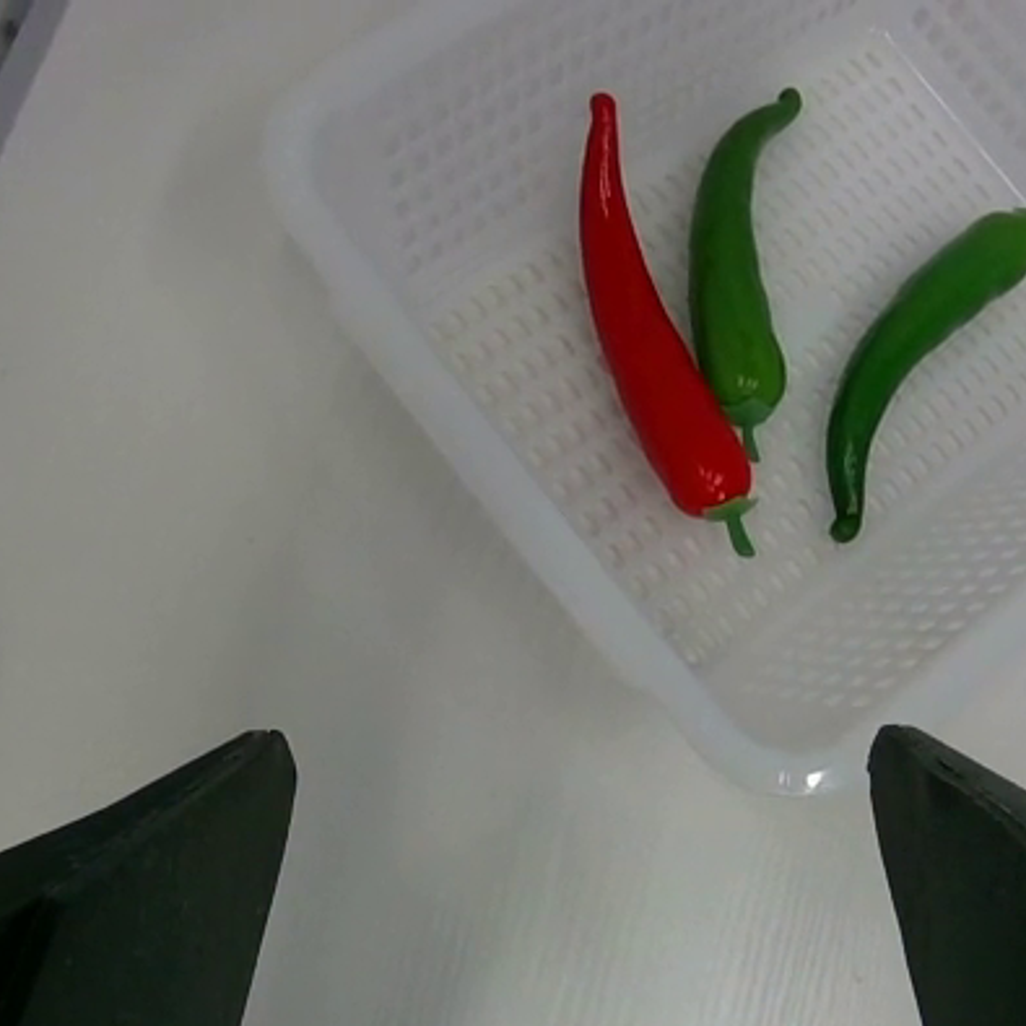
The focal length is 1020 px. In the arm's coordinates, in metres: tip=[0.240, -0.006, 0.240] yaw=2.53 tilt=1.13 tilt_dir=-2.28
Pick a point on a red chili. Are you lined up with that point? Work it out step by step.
Red chili: at (689, 440)
Going straight down, the gripper lands at: (458, 827)
Offset right in the image ≈ 0.076 m
Offset up in the image ≈ 0.135 m
Image right, in the arm's axes = (cos(yaw), sin(yaw)) = (cos(2.53), sin(2.53)) = (-0.819, 0.574)
Image up, in the arm's axes = (-sin(yaw), cos(yaw)) = (-0.574, -0.819)
Move = offset right × image right + offset up × image up = 0.076 × (-0.819, 0.574) + 0.135 × (-0.574, -0.819) = (-0.140, -0.067) m
New position = tip + move = (0.240, -0.006) + (-0.140, -0.067) = (0.100, -0.073) m
Distance to move = √((-0.140)² + (-0.067)²) = 0.155 m
Lined up (within 0.02 m)? 0.155 ≥ 0.02, so no
